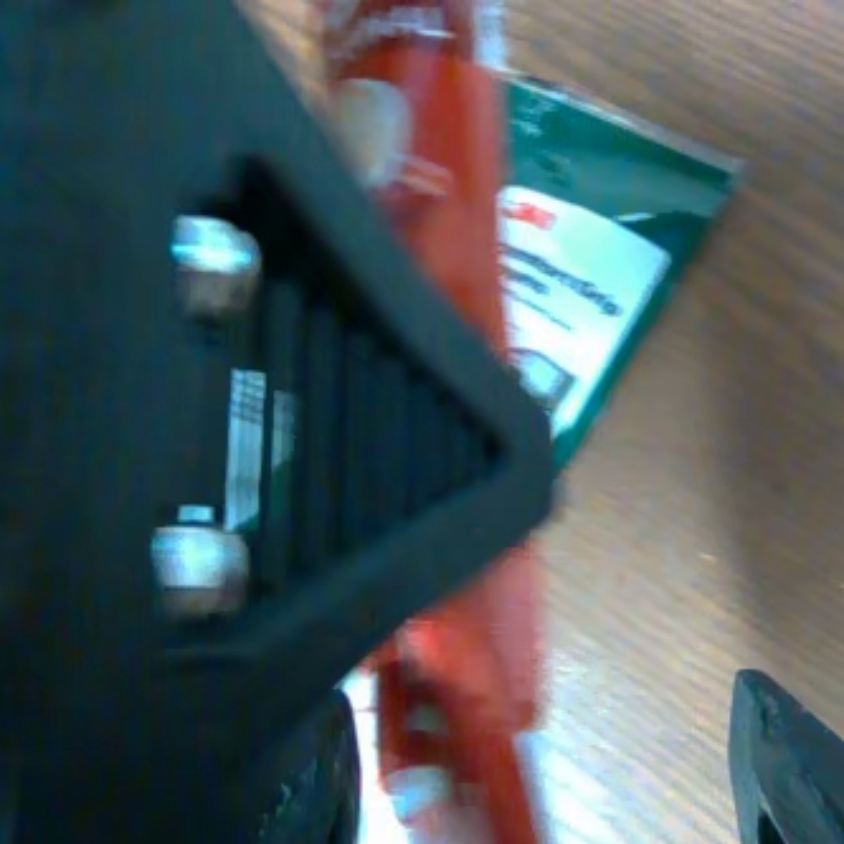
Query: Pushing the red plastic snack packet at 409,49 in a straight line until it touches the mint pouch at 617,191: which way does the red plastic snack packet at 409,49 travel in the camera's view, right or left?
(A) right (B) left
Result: A
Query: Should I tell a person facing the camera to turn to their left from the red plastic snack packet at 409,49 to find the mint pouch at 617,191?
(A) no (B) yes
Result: B
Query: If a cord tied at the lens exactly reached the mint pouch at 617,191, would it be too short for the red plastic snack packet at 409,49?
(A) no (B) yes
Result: A
